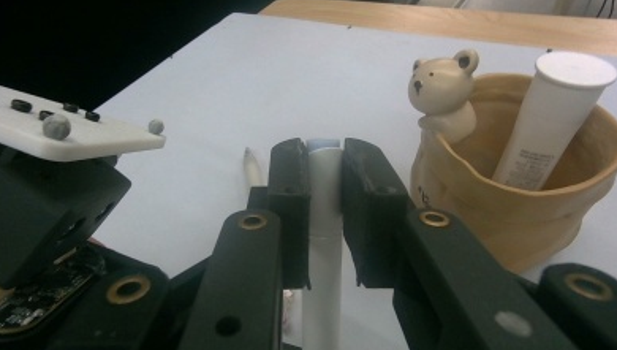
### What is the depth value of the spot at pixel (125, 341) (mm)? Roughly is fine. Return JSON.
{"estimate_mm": 44}

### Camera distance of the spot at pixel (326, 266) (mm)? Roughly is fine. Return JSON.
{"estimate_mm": 97}

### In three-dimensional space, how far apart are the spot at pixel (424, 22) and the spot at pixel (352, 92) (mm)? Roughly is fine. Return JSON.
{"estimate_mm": 174}

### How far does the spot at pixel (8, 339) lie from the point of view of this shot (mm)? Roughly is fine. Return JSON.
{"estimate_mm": 87}

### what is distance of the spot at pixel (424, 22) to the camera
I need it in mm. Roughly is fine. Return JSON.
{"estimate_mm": 411}

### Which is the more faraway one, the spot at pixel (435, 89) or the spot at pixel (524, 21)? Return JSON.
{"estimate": "spot at pixel (524, 21)"}

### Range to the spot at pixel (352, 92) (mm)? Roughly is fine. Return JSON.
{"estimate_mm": 316}

